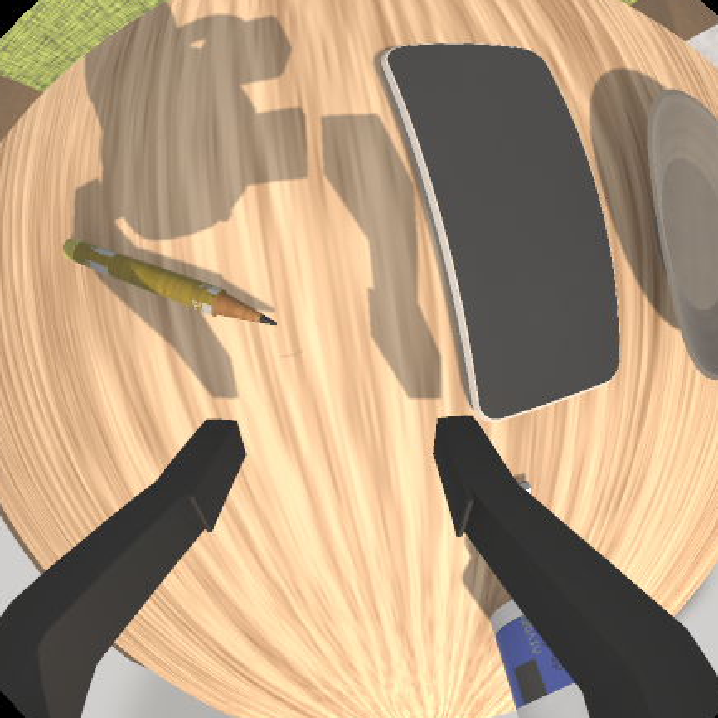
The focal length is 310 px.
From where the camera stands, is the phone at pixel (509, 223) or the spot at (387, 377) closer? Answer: Closer: the phone at pixel (509, 223)
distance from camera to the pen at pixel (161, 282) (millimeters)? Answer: 88 mm or so.
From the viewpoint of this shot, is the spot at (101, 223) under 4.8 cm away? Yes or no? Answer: No.
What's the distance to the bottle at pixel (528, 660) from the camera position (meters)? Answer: Looks like 0.092 m.
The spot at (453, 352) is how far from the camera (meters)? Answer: 0.100 m or so.
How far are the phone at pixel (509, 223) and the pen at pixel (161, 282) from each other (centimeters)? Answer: I get 11.5 cm.
